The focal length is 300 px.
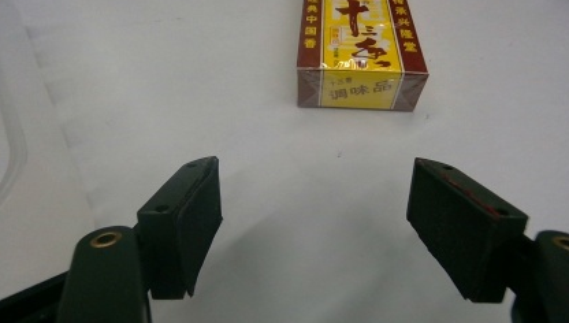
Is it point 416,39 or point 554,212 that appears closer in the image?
point 554,212

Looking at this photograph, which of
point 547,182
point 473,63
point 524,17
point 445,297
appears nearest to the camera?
point 445,297

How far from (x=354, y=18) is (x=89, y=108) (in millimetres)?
147

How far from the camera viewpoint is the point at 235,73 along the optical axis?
0.167 m

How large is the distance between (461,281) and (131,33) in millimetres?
220

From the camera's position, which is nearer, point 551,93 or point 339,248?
point 339,248

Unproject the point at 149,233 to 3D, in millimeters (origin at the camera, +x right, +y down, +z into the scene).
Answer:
(-29, 16, 64)

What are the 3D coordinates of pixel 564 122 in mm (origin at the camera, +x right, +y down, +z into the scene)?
(134, -19, 140)

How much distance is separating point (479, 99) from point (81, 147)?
0.198 metres

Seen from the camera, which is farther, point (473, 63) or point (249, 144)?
point (473, 63)

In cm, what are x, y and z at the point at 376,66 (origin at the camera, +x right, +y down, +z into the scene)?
(4.1, -4.2, 13.1)

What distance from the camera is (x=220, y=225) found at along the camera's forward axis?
4.55 inches

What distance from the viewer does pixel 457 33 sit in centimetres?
18.3

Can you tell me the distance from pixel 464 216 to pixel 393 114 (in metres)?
0.084

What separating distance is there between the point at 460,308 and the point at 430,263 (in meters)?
0.016

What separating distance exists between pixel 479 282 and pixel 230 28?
189mm

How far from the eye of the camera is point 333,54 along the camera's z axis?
0.137 meters

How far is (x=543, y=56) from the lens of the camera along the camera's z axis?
0.551 feet

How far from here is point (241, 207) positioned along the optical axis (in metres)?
0.120

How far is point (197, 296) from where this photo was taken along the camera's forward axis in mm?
101

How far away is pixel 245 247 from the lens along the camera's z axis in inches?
4.35

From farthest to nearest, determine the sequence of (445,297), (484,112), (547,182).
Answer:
1. (484,112)
2. (547,182)
3. (445,297)

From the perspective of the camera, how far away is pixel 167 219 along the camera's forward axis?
2.51 inches
